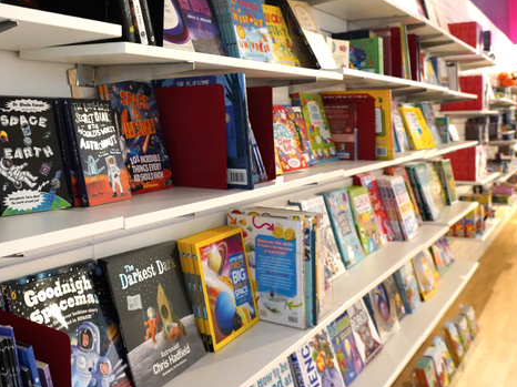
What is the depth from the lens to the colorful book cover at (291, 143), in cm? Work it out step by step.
Edges: (273, 106), (295, 170)
True span across the view ≈ 25.9 cm
Apparent span = √((295 − 273)² + (170 − 106)²) = 68 px
Focal length ≈ 520 px
Depth = focal length × true span ÷ apparent span = 520 × 25.9 ÷ 68 = 198.1 cm
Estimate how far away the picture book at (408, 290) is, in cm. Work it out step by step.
Edges: (402, 266), (414, 311)
True span across the view ≈ 25.2 cm
Apparent span = √((414 − 402)² + (311 − 266)²) = 47 px
Depth = focal length × true span ÷ apparent span = 520 × 25.2 ÷ 47 = 278.8 cm
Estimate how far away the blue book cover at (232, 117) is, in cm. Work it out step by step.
Edges: (228, 73), (228, 186)
True span across the view ≈ 29.8 cm
Apparent span = 186 − 73 = 113 px
Depth = focal length × true span ÷ apparent span = 520 × 29.8 ÷ 113 = 137.1 cm
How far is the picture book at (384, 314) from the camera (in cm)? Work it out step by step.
Edges: (380, 283), (387, 340)
True span across the view ≈ 28.2 cm
Apparent span = √((387 − 380)² + (340 − 283)²) = 57 px
Depth = focal length × true span ÷ apparent span = 520 × 28.2 ÷ 57 = 257.3 cm
